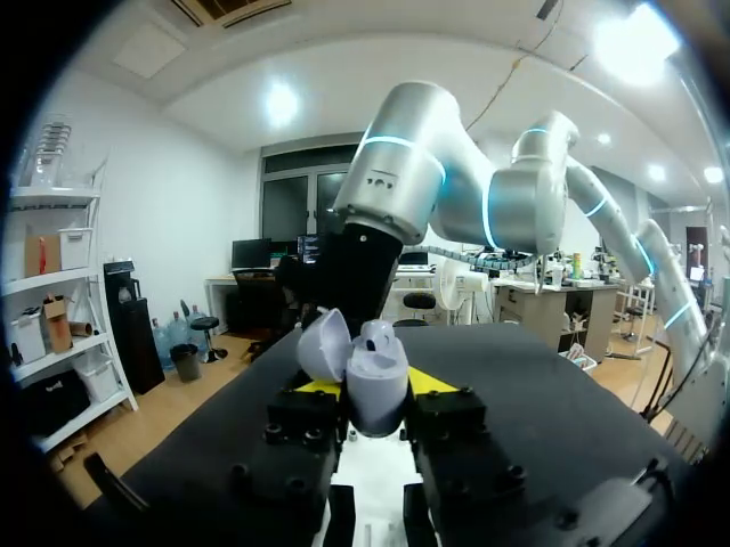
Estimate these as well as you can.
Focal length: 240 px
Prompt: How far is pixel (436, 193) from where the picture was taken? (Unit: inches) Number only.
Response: 8.6

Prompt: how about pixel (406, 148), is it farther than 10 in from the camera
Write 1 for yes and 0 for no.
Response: 0

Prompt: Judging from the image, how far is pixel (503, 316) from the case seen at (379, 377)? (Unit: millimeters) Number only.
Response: 1740

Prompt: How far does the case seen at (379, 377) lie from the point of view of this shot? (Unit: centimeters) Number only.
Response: 8.6

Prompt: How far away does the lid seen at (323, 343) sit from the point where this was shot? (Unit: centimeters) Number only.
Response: 9.1

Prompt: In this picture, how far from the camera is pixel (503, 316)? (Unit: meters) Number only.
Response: 1.544

